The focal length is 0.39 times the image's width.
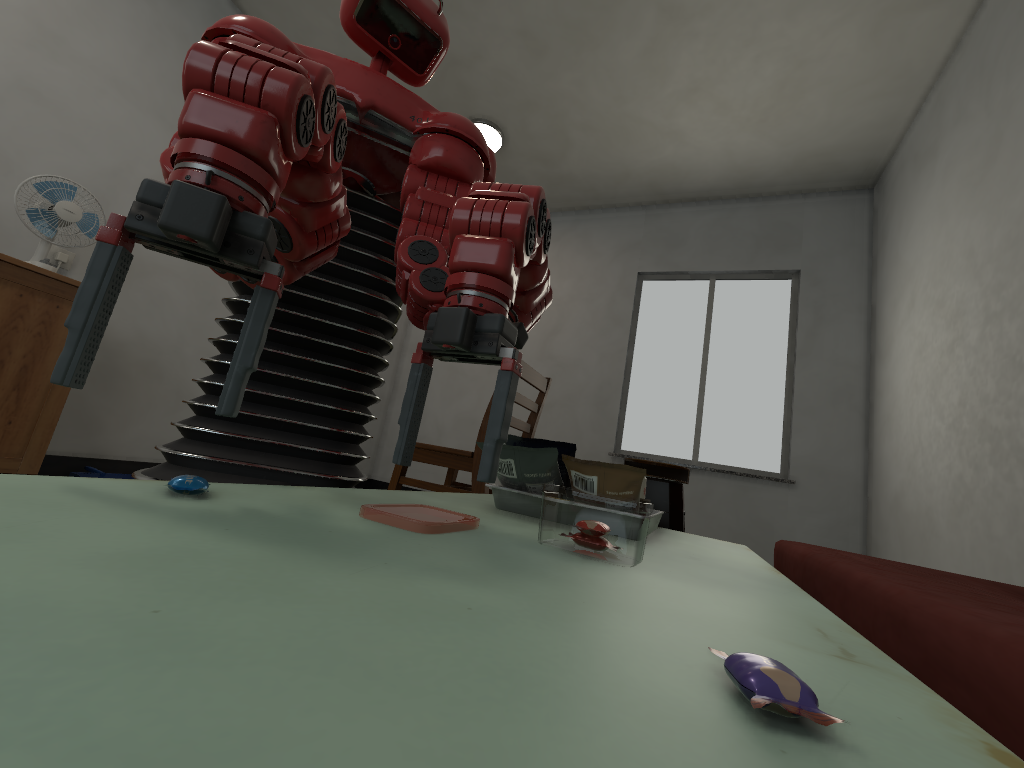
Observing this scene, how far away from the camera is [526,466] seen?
57.5cm

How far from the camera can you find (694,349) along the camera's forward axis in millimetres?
3186

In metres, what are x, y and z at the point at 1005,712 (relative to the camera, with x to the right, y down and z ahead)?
(0.348, 0.232, 0.304)

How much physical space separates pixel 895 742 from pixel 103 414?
9.459ft

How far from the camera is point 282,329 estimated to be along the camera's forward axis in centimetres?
81.8

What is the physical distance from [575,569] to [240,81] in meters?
0.426

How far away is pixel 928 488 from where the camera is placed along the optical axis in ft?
6.216

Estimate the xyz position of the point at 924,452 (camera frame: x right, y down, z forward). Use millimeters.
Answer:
(1877, 312, 1957)

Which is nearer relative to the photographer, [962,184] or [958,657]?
[958,657]

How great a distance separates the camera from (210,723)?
0.086 metres

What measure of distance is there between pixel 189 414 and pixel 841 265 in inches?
165.06

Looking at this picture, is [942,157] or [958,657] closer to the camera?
[958,657]

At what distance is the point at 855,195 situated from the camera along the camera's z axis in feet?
9.738

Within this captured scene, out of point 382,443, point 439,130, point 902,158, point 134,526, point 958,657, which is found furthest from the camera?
point 382,443

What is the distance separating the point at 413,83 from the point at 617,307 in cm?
274.0

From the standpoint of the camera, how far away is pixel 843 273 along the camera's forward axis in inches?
113.26

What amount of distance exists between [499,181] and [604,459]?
2.412 metres

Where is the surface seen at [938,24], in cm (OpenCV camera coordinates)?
(193.6, -163.2, 195.2)

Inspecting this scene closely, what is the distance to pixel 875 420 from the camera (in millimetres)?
2532

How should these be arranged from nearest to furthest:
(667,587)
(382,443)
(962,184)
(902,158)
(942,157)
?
(667,587) → (962,184) → (942,157) → (902,158) → (382,443)

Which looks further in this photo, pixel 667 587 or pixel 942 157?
pixel 942 157

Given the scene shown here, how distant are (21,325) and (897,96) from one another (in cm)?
410.0

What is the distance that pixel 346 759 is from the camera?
0.083 metres
